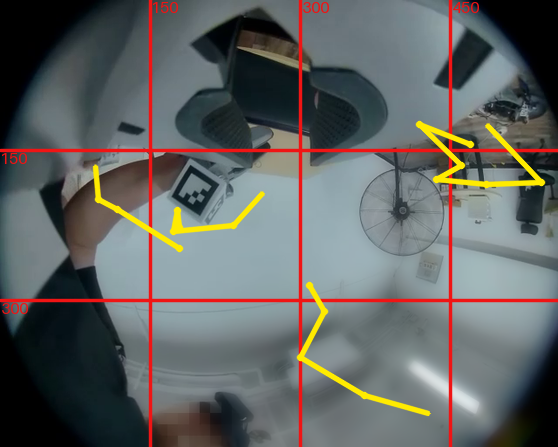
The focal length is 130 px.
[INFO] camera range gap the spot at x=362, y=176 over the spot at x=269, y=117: 150.6 cm
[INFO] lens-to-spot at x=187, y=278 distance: 113.7 cm
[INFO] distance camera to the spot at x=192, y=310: 116.7 cm
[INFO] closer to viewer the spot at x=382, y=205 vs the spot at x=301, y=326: the spot at x=382, y=205
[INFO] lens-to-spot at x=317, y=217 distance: 153.8 cm
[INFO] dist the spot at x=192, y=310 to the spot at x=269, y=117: 178.4 cm
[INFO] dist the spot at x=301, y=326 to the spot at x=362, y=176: 240.1 cm
